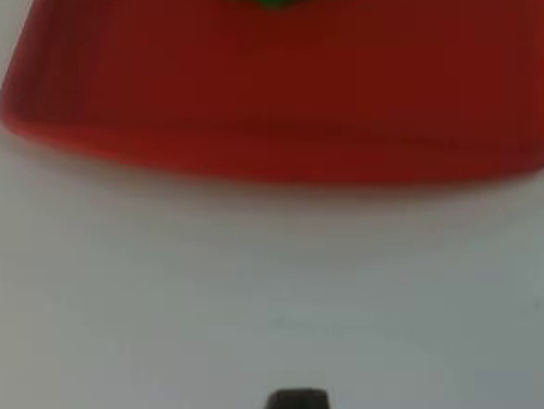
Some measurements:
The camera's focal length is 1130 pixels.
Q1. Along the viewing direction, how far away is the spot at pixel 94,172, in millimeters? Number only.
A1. 507

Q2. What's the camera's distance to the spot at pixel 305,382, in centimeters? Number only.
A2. 44.0

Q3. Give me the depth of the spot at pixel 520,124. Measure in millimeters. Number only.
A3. 511

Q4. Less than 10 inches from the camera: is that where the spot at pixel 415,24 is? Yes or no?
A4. No.

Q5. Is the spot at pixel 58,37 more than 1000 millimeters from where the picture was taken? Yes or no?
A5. No.

